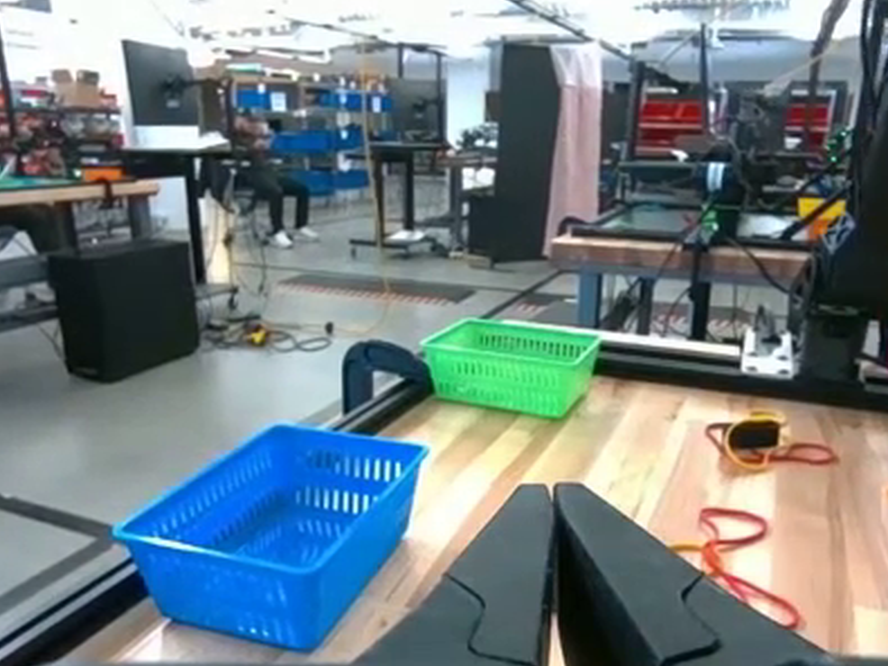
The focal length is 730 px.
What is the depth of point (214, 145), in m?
3.695
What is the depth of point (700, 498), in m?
0.519
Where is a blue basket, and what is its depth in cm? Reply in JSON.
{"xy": [302, 529], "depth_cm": 46.5}
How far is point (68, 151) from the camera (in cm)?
342.1
